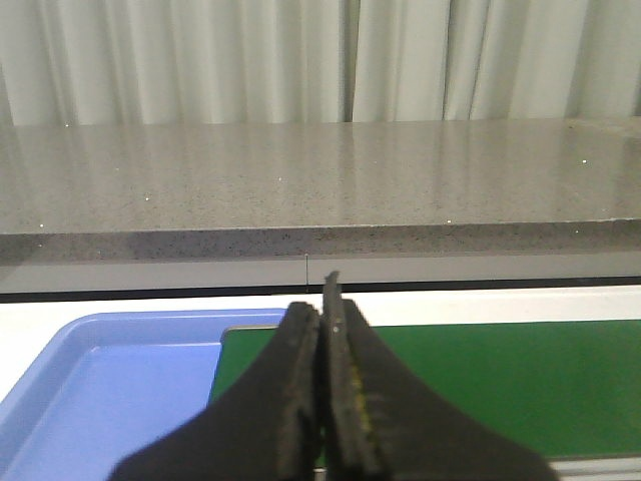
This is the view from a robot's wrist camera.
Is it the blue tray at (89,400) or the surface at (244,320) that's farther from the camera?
The surface at (244,320)

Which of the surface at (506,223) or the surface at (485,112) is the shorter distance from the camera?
The surface at (506,223)

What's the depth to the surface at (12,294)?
Approx. 63.1 centimeters

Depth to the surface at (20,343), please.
Approx. 54.4 centimeters

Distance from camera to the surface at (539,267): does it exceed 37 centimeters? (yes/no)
Yes

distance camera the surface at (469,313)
Approx. 59.3 centimeters

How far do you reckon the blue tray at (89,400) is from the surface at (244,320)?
Approx. 16.3 centimeters

